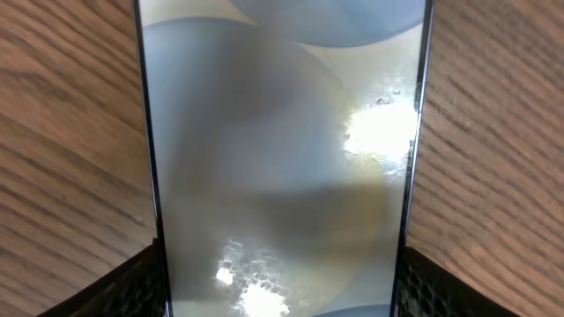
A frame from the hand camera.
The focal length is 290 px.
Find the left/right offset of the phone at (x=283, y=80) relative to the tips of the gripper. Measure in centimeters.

Right: 0.1 cm

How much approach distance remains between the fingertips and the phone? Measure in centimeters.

Roughly 0.5 cm

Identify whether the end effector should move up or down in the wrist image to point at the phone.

Up

